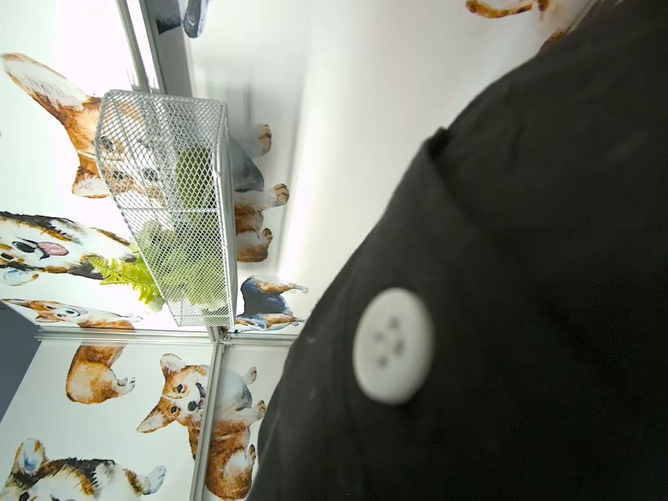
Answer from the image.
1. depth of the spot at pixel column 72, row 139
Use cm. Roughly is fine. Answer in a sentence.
The distance between the lens and the spot at pixel column 72, row 139 is 35 cm.
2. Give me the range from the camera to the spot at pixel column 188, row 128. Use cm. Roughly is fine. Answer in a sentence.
The spot at pixel column 188, row 128 sits 30 cm from the camera.
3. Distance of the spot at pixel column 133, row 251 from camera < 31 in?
yep
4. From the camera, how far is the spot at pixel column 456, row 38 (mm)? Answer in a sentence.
Seen from the camera, the spot at pixel column 456, row 38 lies at a depth of 312 mm.
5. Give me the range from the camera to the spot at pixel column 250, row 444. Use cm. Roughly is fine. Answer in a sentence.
Relative to the camera, the spot at pixel column 250, row 444 sits at a depth of 78 cm.
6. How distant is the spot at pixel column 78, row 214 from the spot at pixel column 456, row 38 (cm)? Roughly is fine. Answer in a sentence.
The spot at pixel column 456, row 38 and the spot at pixel column 78, row 214 sit about 62 cm from each other.
